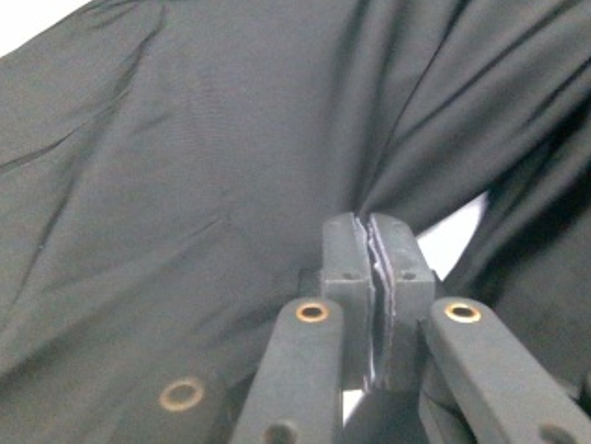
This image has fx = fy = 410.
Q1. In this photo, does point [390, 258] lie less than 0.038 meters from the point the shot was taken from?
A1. no

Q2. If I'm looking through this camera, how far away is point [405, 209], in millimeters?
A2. 130 millimeters from the camera.

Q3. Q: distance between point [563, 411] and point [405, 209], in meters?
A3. About 0.087 meters, straight-line.

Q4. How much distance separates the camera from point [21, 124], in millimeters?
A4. About 178 millimeters from the camera.

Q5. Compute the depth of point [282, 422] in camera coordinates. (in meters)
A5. Its depth is about 0.049 meters.

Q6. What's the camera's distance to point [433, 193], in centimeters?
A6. It's about 12.8 centimeters away.

